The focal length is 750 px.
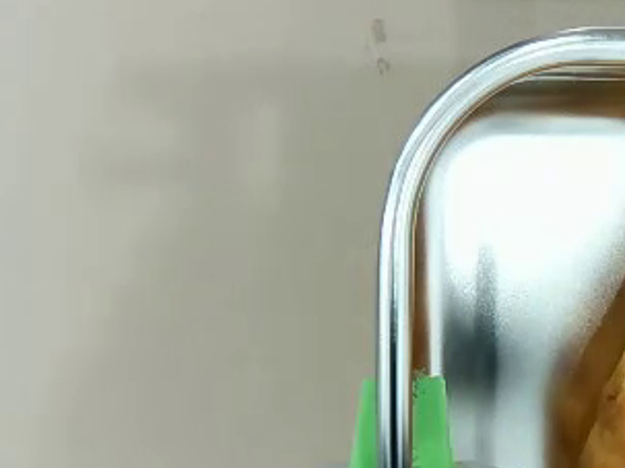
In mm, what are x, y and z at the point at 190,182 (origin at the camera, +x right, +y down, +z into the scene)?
(-51, -21, 307)

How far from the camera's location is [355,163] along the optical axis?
0.299 meters

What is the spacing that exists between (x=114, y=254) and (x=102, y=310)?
25mm

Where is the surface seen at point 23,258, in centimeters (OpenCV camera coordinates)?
(-12.9, 1.1, 31.9)

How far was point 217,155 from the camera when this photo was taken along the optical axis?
305mm

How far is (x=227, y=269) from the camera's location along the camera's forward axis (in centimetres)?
30.9

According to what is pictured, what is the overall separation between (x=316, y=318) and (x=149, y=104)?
0.112m

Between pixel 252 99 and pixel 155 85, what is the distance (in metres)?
0.042

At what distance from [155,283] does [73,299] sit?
4.0 centimetres

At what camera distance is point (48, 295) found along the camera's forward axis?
0.319m

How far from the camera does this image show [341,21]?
0.294 meters

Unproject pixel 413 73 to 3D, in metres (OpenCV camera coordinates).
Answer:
(0.039, -0.064, 0.293)

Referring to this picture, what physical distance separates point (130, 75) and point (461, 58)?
136mm

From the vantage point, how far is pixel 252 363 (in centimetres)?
31.2

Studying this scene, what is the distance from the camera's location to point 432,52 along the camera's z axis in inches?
11.46

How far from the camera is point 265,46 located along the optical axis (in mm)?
298

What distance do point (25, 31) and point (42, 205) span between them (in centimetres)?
7.6

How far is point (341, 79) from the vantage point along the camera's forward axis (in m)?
0.296
